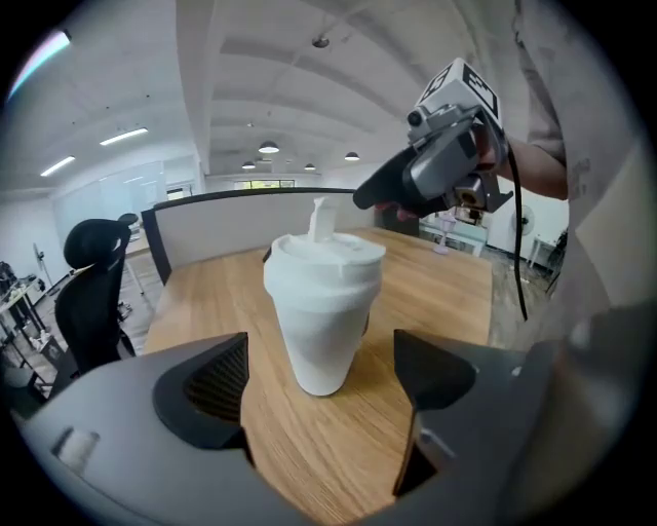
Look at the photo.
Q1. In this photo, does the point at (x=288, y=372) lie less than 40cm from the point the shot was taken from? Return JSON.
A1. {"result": true}

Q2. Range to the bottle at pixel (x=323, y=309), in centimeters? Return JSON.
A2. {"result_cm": 9.1}

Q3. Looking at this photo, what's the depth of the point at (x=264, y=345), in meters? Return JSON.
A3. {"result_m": 0.235}

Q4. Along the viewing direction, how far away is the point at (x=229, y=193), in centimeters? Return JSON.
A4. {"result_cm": 54.3}

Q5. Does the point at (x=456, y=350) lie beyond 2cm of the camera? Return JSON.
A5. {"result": true}

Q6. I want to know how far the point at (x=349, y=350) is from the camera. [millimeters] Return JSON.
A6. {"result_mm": 125}

